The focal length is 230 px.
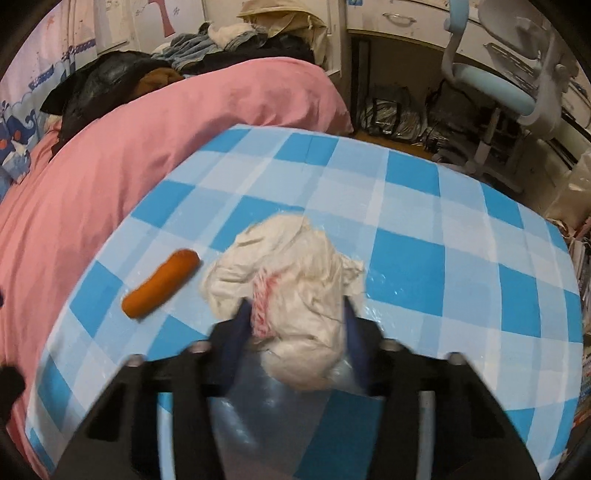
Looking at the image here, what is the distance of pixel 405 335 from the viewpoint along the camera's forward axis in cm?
12.0

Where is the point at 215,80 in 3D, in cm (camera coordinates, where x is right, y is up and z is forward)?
(-15.6, 32.6, 33.3)

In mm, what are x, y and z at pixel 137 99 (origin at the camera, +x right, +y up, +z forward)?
(-406, 380, 380)

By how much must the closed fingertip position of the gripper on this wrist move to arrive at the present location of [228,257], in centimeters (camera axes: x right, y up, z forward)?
(-4.1, 3.1, 0.2)

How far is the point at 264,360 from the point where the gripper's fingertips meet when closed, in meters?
0.040

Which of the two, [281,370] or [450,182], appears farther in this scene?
[450,182]

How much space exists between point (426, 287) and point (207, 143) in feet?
0.971

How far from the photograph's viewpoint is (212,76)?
13.93 inches

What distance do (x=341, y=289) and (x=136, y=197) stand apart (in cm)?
23.5

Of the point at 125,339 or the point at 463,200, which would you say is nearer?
the point at 125,339

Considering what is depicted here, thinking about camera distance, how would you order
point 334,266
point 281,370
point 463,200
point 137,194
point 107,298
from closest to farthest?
point 281,370, point 334,266, point 107,298, point 463,200, point 137,194

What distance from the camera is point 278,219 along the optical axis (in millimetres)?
142

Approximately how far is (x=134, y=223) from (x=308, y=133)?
22.7 centimetres

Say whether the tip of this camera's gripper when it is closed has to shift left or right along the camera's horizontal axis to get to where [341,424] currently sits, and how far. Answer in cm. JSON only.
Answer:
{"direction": "right", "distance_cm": 2.4}

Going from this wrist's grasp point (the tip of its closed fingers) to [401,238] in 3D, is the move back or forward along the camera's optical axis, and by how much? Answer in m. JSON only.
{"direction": "forward", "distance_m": 0.032}

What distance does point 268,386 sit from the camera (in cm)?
11.0

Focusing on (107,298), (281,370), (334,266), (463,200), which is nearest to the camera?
(281,370)

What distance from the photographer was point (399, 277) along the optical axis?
144mm

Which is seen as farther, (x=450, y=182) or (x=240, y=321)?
(x=450, y=182)

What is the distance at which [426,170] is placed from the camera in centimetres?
20.9

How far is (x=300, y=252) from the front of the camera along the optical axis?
0.385 feet

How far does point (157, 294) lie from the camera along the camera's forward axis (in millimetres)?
138

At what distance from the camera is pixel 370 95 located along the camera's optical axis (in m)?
0.991

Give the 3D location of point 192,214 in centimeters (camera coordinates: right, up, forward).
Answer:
(-9.3, 3.0, 18.9)

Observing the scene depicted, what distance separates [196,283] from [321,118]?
438mm

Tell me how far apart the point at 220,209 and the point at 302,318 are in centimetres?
13.2

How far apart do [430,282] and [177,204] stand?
0.229 m
